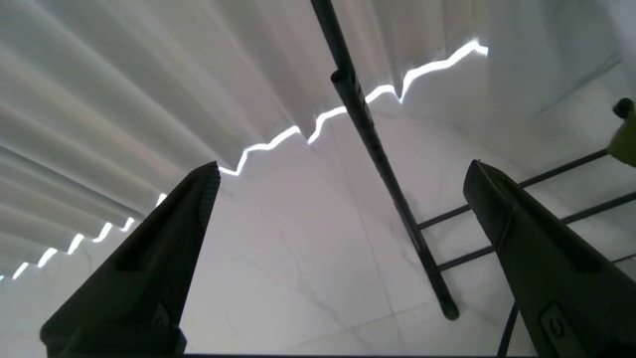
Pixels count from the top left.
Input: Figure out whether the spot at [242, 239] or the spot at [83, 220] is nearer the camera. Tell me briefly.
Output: The spot at [242, 239] is nearer the lens.
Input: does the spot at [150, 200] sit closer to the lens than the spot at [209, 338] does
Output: No
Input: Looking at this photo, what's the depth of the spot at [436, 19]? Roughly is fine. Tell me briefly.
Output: 1.2 m.
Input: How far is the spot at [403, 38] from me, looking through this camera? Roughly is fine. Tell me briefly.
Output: Around 1.2 m.
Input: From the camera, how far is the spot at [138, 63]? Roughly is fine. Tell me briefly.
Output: The camera is 1.1 m from the spot at [138, 63].
